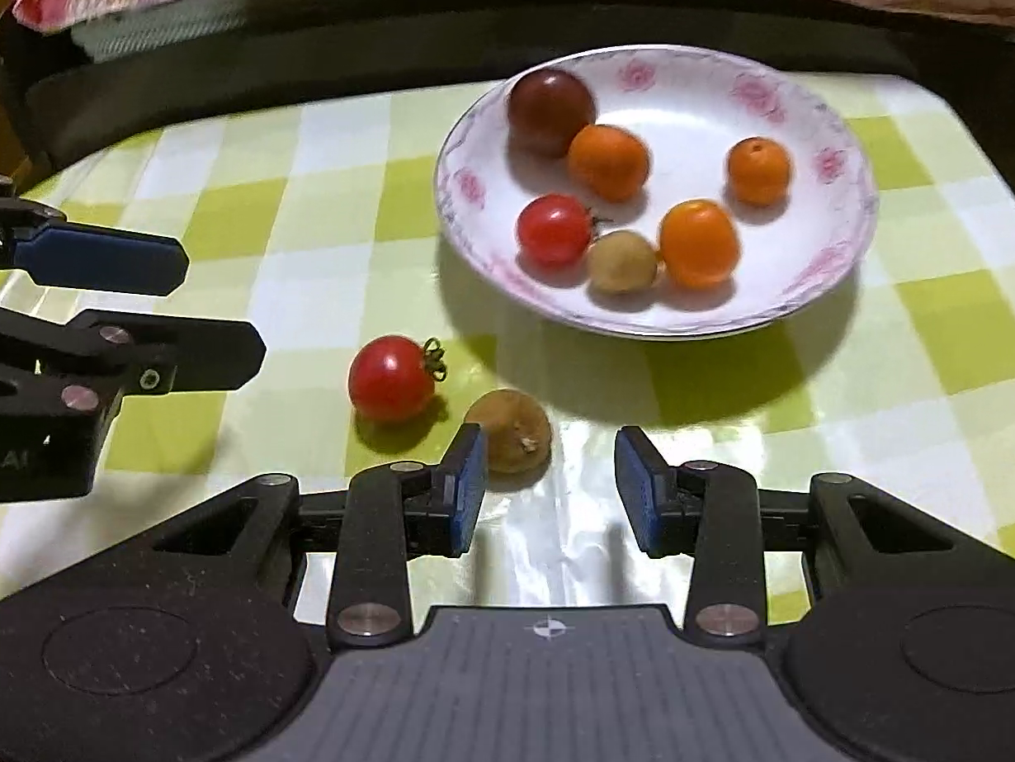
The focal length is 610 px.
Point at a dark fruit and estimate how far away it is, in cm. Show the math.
Position in the image: (550, 102)
Opposite edges: (517, 146), (576, 77)
Size in the image = √((576 − 517)² + (146 − 77)²) = 91 px
True size ≈ 4.1 cm
Depth = focal length × true size / size in the image = 610 × 4.1 / 91 = 27.5 cm
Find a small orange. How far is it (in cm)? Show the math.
Position in the image: (697, 236)
Opposite edges: (681, 203), (716, 285)
Size in the image = √((716 − 681)² + (285 − 203)²) = 89 px
True size ≈ 3.3 cm
Depth = focal length × true size / size in the image = 610 × 3.3 / 89 = 22.6 cm
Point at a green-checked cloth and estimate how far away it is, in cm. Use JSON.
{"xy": [954, 378], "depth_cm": 20.3}
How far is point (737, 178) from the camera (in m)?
0.25
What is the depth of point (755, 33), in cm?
32.0
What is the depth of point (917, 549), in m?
0.07
